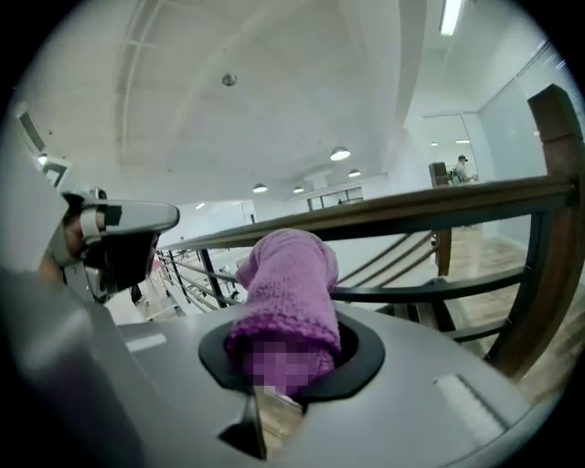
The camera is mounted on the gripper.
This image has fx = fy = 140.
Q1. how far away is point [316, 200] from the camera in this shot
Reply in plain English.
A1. 8.30 m or so.

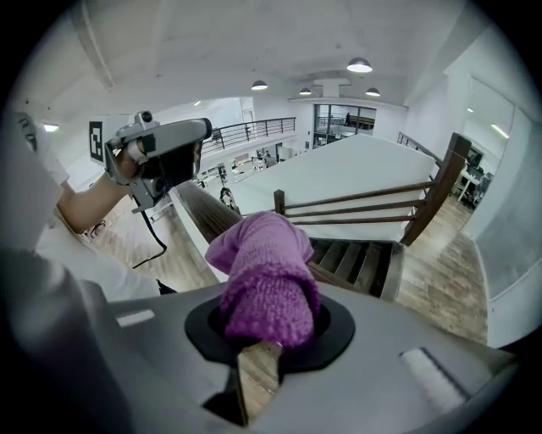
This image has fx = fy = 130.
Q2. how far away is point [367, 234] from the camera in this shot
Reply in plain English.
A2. 1.45 m or so.

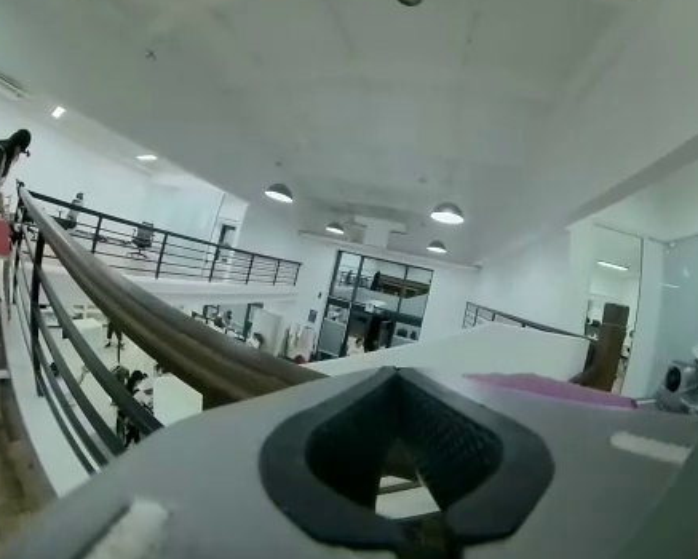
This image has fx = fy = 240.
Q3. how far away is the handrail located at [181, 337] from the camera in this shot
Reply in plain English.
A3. 0.29 m or so.

